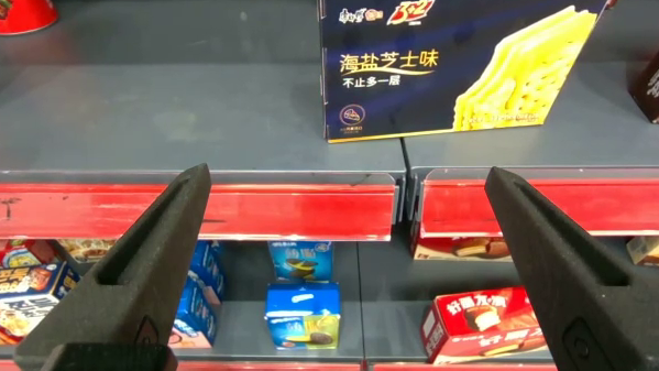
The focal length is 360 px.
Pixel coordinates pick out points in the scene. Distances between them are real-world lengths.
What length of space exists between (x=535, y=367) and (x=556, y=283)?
555 mm

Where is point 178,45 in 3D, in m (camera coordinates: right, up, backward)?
(-0.148, 0.137, -0.352)

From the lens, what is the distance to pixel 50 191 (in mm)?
234

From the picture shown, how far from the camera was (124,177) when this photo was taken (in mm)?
239

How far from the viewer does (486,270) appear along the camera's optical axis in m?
0.62

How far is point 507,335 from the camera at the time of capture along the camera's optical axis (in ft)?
1.54

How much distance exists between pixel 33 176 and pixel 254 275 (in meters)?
0.41

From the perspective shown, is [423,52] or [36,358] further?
[423,52]

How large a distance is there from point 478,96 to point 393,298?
0.43 m

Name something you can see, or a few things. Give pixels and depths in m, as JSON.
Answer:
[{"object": "dark blue box", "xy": [458, 56], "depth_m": 0.220}]

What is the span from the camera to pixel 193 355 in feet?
1.74

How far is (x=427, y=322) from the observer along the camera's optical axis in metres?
0.53

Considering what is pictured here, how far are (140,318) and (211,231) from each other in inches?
7.00

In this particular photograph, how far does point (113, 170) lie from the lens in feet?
0.79

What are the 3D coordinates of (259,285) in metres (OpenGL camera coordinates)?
(-0.118, -0.167, -0.600)

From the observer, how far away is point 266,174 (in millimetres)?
239

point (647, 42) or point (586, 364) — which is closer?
point (586, 364)

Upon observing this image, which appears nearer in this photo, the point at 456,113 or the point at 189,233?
the point at 189,233
